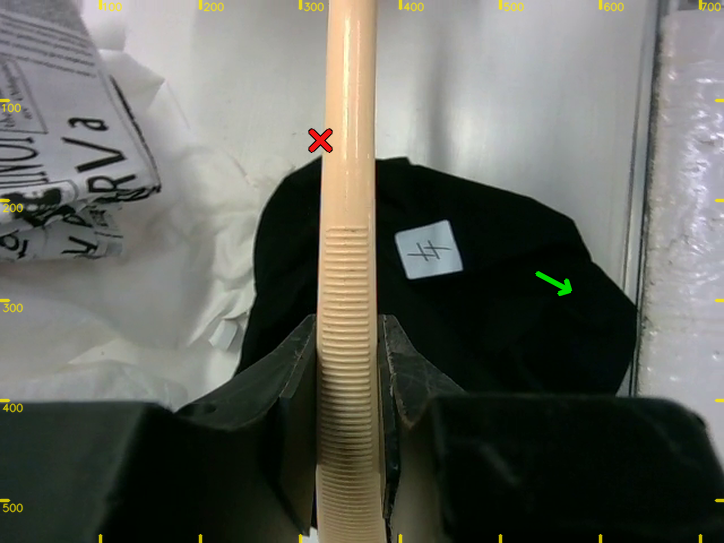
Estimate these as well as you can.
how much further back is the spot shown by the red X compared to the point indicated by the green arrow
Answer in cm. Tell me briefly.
The spot shown by the red X sits 11.2 centimeters further back.

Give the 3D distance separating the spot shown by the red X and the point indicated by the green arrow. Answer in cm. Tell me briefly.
They're about 28.5 centimeters apart.

